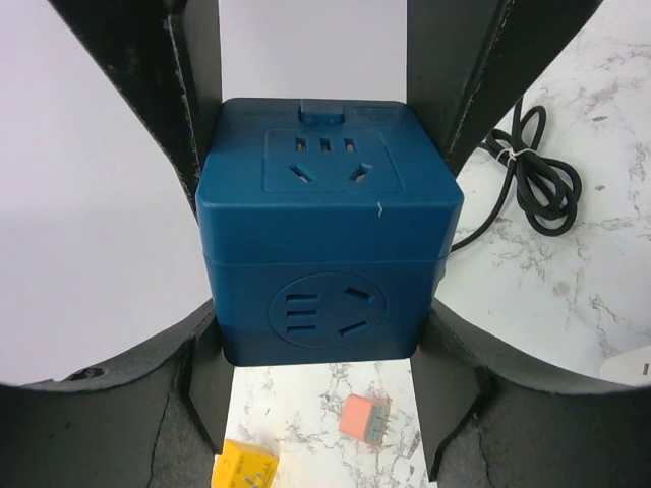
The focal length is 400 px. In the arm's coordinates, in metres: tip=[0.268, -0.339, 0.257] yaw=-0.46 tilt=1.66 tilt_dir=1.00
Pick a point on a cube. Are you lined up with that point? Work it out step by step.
Cube: pixel (323, 255)
Going straight down, the gripper lands at: (611, 452)
Offset right in the image ~ 0.039 m (as if seen from straight overhead; perspective puts the point's pixel left of the landing spot)
Offset up in the image ~ -0.032 m (as if seen from straight overhead; perspective puts the point's pixel above the landing spot)
Image right, in the arm's axes = (cos(yaw), sin(yaw)) = (cos(-0.46), sin(-0.46)) = (0.896, -0.444)
Image up, in the arm's axes = (-sin(yaw), cos(yaw)) = (0.444, 0.896)
Move = offset right * image right + offset up * image up = 0.039 * (0.896, -0.444) + (-0.032) * (0.444, 0.896) = (0.021, -0.046) m
New position = tip + move = (0.268, -0.339) + (0.021, -0.046) = (0.289, -0.385) m
Length of the move = sqrt(0.021**2 + (-0.046)**2) = 0.051 m
Lined up (within 0.02 m)? 0.051 >= 0.02, so no
